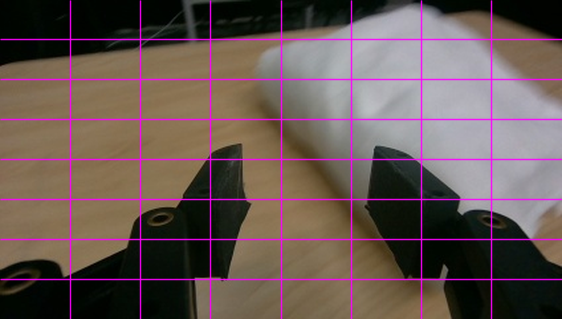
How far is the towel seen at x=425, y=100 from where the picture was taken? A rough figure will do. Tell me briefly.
It's about 20 centimeters away.
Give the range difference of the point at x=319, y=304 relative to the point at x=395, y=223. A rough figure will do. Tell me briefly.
My estimate is 8 centimeters.
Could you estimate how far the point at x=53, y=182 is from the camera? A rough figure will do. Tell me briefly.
Around 22 centimeters.
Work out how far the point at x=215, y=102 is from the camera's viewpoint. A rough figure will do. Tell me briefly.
Its depth is about 31 centimeters.
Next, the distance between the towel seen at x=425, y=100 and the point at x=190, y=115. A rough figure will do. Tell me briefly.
Roughly 21 centimeters in a straight line.
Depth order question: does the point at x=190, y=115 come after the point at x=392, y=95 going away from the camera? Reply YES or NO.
YES
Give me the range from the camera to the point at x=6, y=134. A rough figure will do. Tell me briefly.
I'd estimate 26 centimeters.
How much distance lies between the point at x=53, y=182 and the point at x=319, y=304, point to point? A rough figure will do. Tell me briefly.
Straight line: 22 centimeters.
